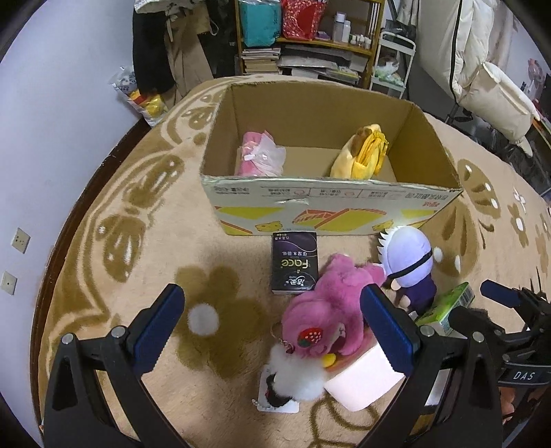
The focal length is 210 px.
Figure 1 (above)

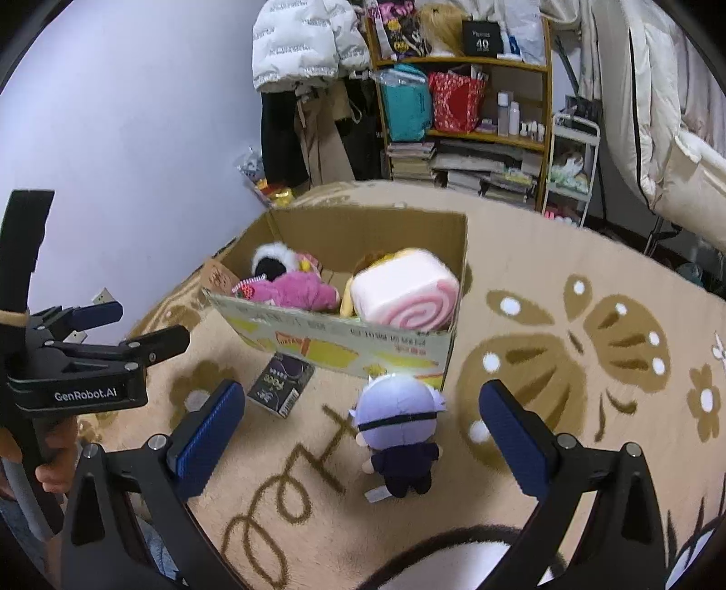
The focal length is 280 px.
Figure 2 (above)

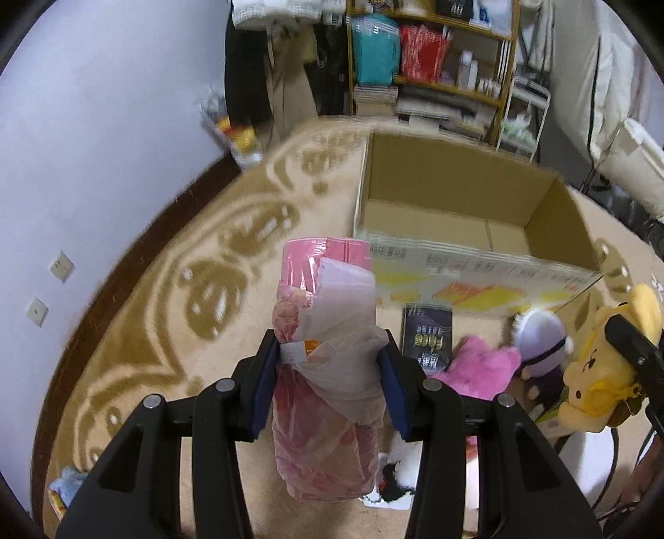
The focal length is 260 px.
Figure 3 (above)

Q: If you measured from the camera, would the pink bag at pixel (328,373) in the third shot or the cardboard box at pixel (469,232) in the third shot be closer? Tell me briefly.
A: Should be the pink bag.
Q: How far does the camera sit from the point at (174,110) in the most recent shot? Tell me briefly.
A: Maybe 78.5 cm.
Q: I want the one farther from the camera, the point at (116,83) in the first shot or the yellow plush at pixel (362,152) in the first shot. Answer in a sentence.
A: The point at (116,83) in the first shot sits farther back.
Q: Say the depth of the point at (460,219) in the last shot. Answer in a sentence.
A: It's roughly 30.7 cm from the lens.
